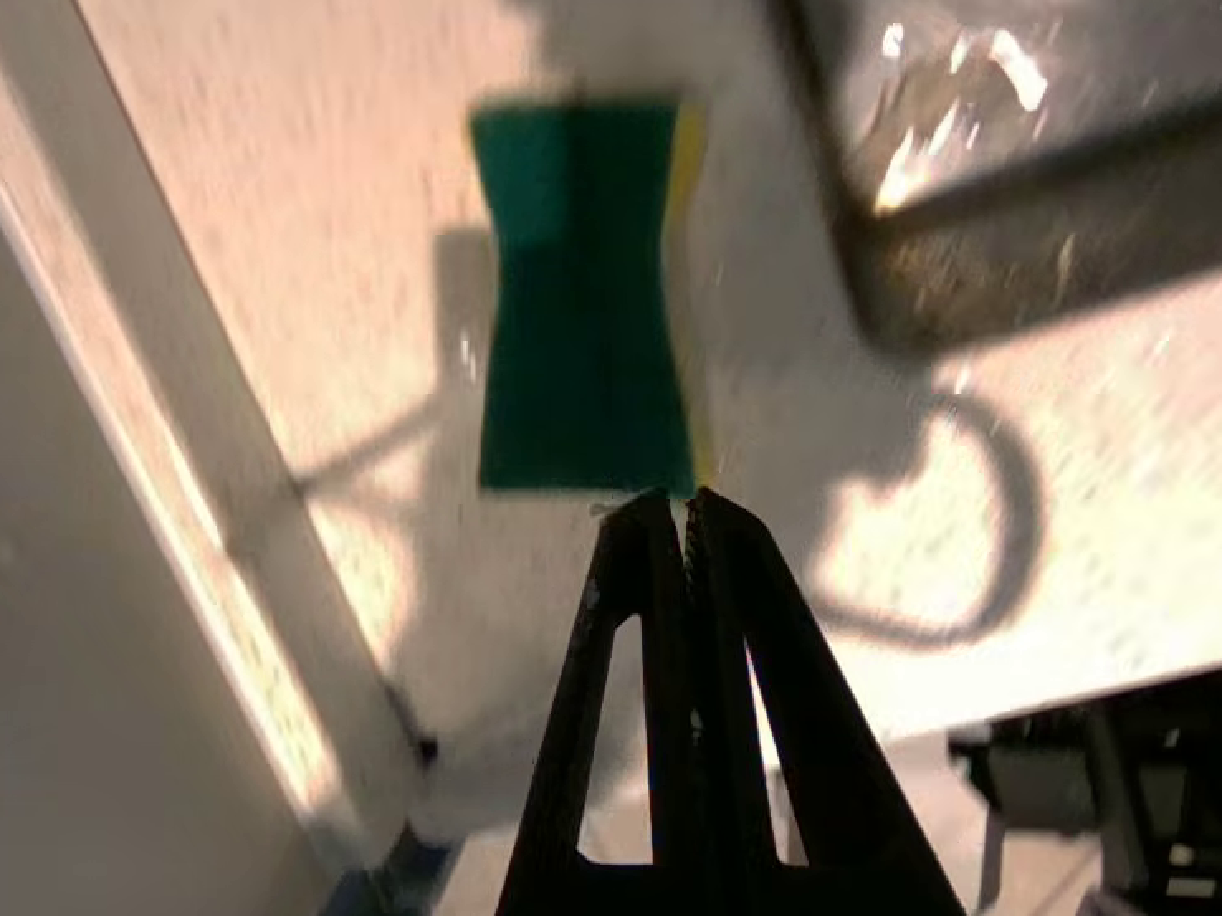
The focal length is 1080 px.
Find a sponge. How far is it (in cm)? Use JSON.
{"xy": [582, 162], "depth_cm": 24.6}
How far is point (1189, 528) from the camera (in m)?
0.268
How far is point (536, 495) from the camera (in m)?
0.297
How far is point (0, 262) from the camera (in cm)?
23.9
